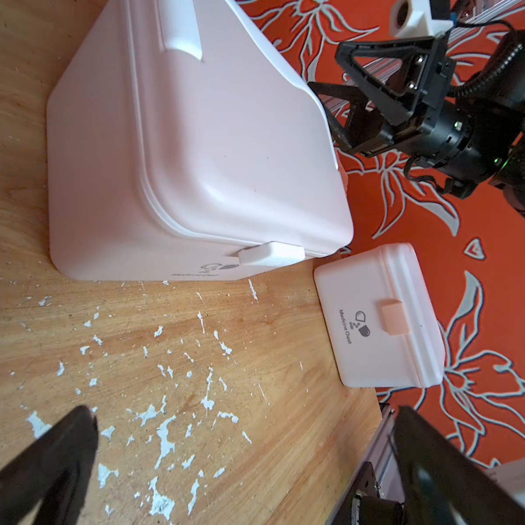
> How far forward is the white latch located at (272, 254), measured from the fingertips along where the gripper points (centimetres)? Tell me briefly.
Approximately 10cm.
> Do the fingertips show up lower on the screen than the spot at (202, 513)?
No.
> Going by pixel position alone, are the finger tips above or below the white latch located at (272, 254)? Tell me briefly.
In the picture, the finger tips are below the white latch located at (272, 254).
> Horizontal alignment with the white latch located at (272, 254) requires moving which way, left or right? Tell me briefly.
right
